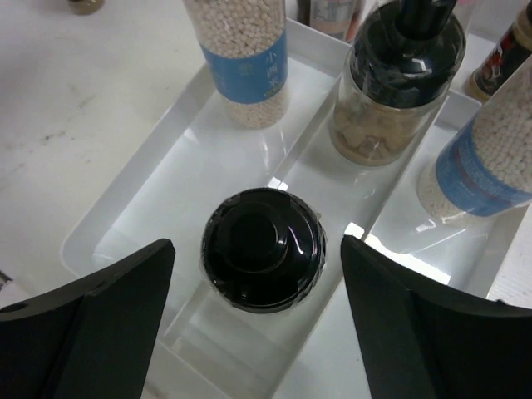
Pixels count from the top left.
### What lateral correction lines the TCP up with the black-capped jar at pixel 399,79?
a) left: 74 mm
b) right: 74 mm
b

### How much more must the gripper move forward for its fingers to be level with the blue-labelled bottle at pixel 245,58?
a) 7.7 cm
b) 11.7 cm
b

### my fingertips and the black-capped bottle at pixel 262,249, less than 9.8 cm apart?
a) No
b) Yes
b

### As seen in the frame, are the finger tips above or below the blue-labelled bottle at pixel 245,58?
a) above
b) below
b

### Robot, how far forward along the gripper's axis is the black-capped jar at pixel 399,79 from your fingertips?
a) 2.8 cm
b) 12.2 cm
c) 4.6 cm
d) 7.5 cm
d

